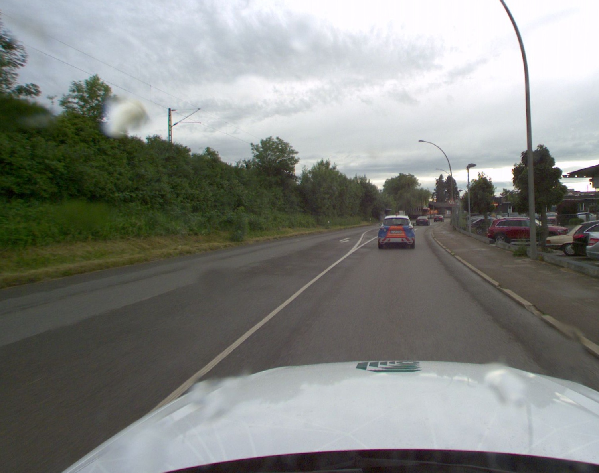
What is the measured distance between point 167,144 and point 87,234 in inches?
419

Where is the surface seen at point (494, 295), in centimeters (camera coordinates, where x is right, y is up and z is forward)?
(365, -112, 671)

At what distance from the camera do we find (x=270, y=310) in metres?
6.39

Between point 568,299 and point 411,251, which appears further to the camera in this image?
point 411,251

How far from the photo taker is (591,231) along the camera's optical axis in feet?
33.4

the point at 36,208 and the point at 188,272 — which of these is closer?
the point at 188,272

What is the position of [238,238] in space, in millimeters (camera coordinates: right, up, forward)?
(-3025, -66, 22411)

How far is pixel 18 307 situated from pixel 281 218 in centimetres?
2745

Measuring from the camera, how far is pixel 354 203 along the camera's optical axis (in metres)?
64.7

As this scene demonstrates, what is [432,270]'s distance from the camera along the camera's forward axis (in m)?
10.0

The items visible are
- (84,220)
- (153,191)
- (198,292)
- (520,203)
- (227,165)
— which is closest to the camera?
(198,292)

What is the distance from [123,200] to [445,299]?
1624cm

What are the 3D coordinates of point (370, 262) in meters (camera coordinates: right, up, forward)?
(2.34, -0.83, 12.23)

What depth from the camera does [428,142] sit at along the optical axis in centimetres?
4140

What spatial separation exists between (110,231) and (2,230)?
3.89m

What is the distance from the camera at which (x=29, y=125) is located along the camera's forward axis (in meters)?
15.7

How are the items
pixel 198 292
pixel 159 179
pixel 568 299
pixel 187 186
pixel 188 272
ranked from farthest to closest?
pixel 187 186 → pixel 159 179 → pixel 188 272 → pixel 198 292 → pixel 568 299

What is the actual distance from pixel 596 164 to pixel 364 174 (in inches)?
2007

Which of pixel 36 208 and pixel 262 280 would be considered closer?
pixel 262 280

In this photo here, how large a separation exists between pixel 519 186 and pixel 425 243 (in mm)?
5499

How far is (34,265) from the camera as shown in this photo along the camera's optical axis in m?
12.2

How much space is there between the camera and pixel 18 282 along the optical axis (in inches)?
410

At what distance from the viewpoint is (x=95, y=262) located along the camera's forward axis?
12.8 m
